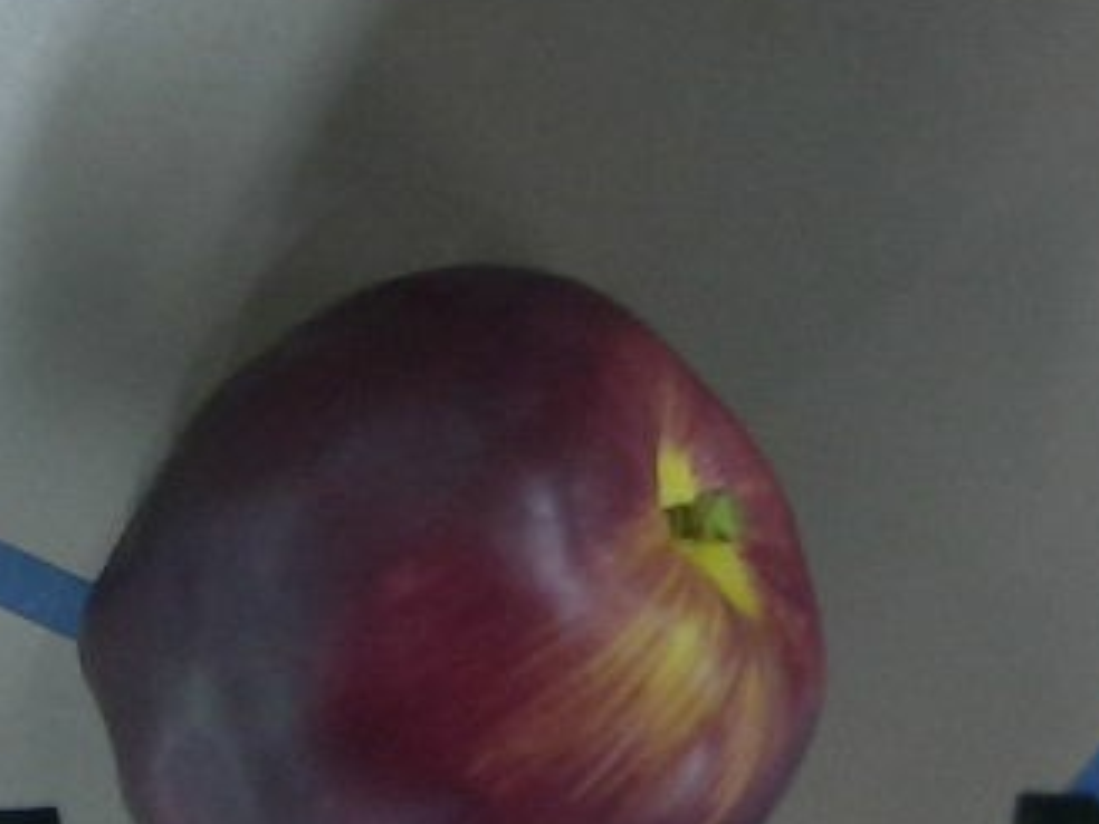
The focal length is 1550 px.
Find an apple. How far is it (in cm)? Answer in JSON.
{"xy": [454, 638], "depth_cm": 16.2}
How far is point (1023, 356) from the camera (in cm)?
22.3
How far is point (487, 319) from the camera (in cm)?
17.8
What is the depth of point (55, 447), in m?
0.218
